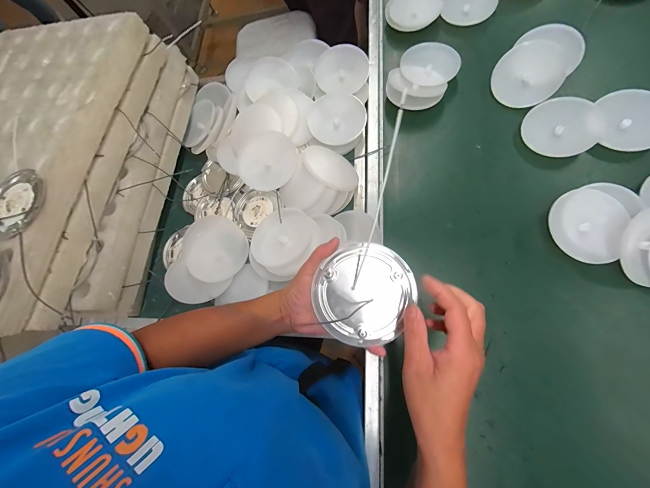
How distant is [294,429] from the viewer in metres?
0.238

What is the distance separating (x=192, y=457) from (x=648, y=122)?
0.747 metres

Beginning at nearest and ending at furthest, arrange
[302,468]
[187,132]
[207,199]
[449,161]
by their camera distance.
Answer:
[302,468]
[449,161]
[207,199]
[187,132]

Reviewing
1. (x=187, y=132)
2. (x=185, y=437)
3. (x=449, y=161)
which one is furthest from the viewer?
(x=187, y=132)

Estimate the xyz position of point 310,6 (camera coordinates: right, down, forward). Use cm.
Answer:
(-5.1, -83.6, 96.5)

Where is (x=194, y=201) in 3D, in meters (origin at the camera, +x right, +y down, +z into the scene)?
(-0.275, -0.090, 0.576)

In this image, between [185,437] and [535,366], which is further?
[535,366]

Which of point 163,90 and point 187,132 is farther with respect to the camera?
point 187,132

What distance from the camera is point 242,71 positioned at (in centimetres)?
60.0

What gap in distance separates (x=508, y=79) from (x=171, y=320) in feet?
2.284

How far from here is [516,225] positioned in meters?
0.456

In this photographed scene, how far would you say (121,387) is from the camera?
21.0 centimetres

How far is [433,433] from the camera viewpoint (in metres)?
0.215

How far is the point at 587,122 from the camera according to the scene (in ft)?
1.511

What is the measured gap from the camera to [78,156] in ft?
1.383

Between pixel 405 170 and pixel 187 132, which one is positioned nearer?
pixel 405 170

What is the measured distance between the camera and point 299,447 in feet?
0.728

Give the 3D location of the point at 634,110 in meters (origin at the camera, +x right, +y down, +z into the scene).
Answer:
(0.517, -0.222, 0.458)

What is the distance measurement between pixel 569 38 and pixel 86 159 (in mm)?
847

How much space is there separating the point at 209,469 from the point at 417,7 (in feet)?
2.732

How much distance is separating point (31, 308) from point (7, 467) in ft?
1.112

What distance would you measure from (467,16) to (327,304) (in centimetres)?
69.5

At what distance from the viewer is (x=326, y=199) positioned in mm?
469
